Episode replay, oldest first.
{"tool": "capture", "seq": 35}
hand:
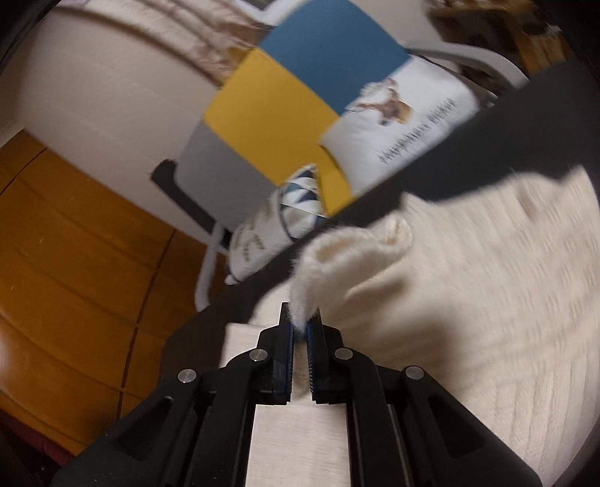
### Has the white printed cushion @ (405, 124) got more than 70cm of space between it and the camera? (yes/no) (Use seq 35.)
no

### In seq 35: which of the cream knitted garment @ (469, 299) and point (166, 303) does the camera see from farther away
point (166, 303)

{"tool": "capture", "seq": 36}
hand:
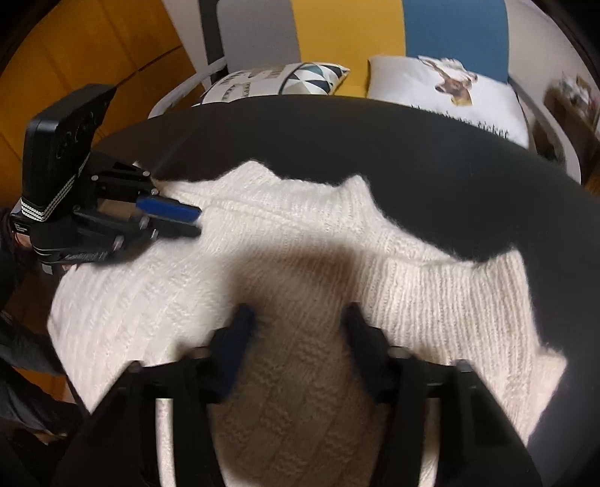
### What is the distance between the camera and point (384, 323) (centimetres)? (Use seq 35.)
roughly 21.0cm

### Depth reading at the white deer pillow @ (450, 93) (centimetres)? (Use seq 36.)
roughly 38.0cm

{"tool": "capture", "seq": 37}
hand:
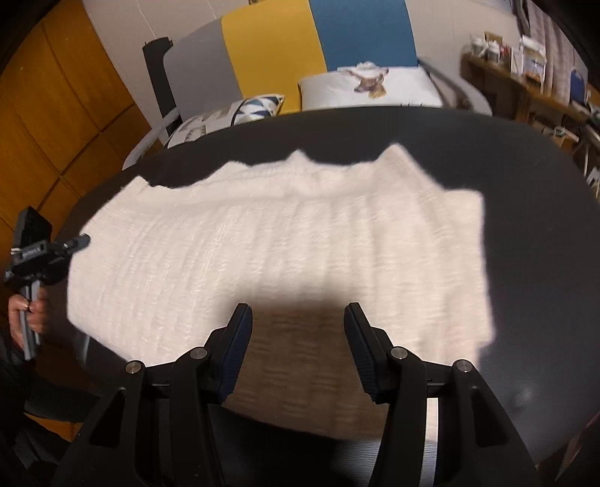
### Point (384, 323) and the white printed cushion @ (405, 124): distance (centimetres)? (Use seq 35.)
roughly 53.3cm

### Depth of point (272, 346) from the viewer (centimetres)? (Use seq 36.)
roughly 10.9cm

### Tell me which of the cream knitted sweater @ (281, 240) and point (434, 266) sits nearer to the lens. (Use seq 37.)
point (434, 266)

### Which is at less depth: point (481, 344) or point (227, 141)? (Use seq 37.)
point (481, 344)

